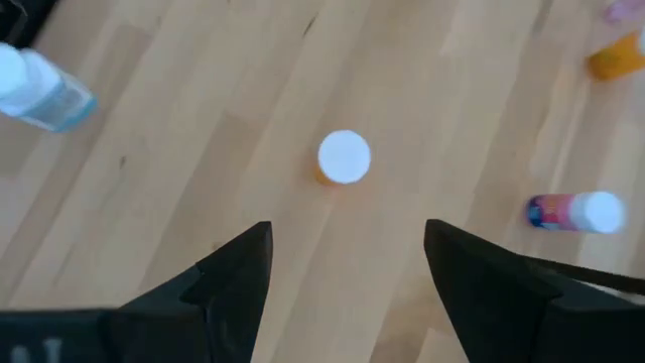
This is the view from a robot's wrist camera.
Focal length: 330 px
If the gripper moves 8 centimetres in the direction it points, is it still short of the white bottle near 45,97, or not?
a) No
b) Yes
b

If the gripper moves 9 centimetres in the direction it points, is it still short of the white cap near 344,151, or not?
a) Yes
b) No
a

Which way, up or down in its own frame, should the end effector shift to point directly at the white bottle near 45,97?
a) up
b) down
a

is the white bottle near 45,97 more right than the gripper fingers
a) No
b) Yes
a

